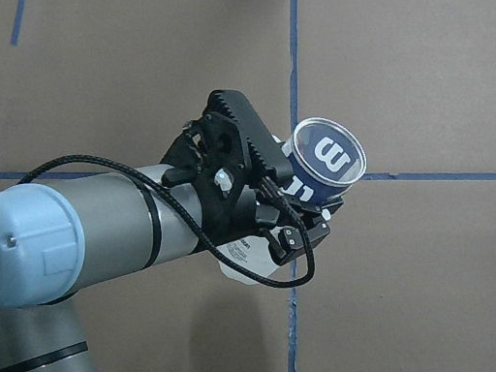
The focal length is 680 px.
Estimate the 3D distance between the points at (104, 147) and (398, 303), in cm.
44.2
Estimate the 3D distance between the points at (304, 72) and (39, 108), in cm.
36.9
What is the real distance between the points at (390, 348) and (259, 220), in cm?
31.6
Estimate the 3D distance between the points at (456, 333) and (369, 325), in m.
0.11
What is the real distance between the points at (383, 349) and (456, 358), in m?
0.09
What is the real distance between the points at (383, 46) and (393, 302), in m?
0.39
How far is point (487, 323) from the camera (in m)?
0.83
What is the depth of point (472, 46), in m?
0.97
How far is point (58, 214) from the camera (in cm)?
43.1
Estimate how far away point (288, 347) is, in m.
0.82
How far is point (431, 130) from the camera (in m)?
0.93
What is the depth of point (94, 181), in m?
0.47
